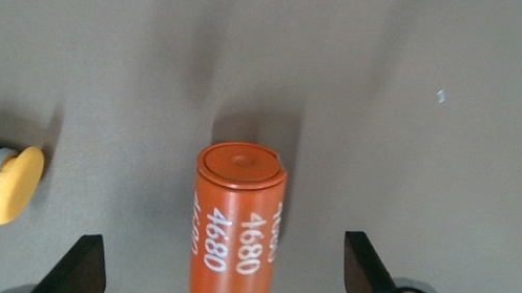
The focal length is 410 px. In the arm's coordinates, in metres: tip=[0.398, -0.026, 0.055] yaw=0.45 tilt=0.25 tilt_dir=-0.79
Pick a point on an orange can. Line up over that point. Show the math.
Orange can: pixel (241, 183)
Where the gripper would land: (225, 205)
Gap right in the image ≈ 0.008 m
Gap up in the image ≈ 0.010 m
Image right, in the arm's axes = (cos(yaw), sin(yaw)) = (cos(0.45), sin(0.45)) = (0.900, 0.435)
Image up, in the arm's axes = (-sin(yaw), cos(yaw)) = (-0.435, 0.900)
Move = gap right · image right + gap up · image up = 0.008 · (0.900, 0.435) + 0.010 · (-0.435, 0.900) = (0.003, 0.012) m
Target = tip + move = (0.398, -0.026) + (0.003, 0.012) = (0.401, -0.014) m
Distance to move = √(0.003² + 0.012²) = 0.012 m
Lined up to begin with (within 0.02 m)? 0.012 < 0.02, so yes
